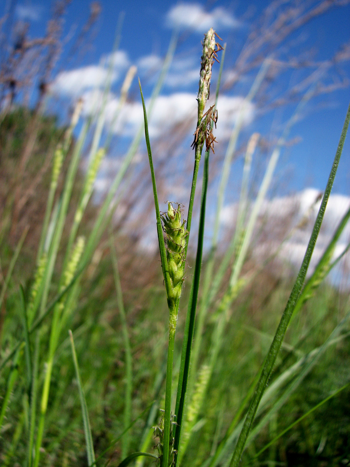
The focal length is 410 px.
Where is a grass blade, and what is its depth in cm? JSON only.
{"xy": [126, 346], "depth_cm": 15.9}
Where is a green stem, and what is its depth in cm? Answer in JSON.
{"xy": [192, 309], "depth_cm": 9.3}
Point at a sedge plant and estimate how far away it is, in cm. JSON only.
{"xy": [179, 237], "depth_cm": 9.1}
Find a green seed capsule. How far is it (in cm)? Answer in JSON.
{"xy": [174, 248], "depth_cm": 9.1}
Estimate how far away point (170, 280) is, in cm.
9.0
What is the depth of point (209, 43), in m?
0.090
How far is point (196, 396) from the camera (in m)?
0.161
